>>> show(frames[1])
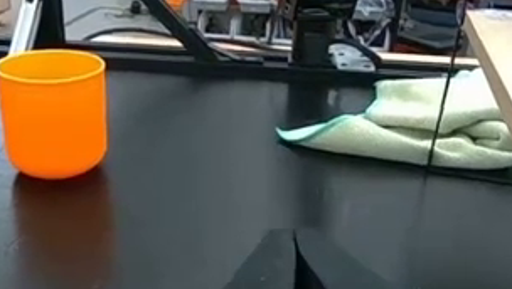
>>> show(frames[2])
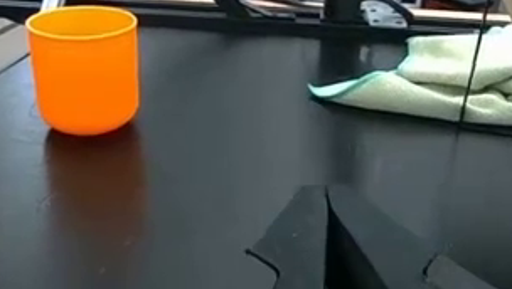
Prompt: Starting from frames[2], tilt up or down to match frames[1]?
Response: Up.

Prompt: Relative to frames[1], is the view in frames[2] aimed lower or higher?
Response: Lower.

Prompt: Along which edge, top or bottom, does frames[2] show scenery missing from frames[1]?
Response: Bottom.

